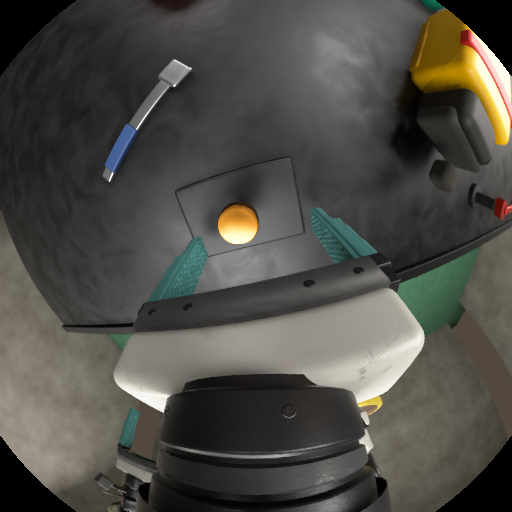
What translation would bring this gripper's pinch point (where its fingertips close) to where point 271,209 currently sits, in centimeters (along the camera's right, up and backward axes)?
(1.6, 2.7, -1.2)

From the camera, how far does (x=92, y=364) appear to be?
49.70 inches

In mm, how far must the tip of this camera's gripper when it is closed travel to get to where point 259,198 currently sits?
38

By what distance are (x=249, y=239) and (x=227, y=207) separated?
3.4 centimetres

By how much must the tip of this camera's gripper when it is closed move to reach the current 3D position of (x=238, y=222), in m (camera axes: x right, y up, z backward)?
(-0.015, 0.005, 0.028)

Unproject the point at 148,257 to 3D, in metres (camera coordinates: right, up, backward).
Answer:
(-0.149, -0.002, -0.232)

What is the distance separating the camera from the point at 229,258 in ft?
0.77

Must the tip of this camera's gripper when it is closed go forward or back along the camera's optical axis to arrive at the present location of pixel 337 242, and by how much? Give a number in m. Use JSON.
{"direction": "back", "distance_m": 0.071}

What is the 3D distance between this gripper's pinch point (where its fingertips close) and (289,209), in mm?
46

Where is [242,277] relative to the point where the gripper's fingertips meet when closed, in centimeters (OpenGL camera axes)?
(-1.8, -5.1, -6.5)

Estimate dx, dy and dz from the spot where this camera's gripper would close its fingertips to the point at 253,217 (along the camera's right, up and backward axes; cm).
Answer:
(-0.2, 0.9, 3.0)

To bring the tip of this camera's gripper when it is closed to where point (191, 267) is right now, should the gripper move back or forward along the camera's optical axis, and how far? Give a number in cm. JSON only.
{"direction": "back", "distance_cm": 3.4}

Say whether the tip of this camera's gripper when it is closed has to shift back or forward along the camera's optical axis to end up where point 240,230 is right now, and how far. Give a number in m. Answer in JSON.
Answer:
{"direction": "back", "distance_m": 0.024}

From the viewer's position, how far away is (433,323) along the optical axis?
1715 millimetres

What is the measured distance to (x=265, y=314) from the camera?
61mm

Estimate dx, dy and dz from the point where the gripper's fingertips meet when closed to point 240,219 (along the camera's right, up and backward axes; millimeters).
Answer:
(-13, 8, 29)

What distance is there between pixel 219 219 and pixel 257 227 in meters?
0.03

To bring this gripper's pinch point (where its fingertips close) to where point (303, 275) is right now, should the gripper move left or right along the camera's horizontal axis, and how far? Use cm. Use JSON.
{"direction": "right", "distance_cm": 1.9}

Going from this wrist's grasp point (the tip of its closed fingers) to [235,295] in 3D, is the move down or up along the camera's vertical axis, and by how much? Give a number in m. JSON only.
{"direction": "down", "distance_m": 0.039}

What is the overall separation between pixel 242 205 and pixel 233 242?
0.03 metres
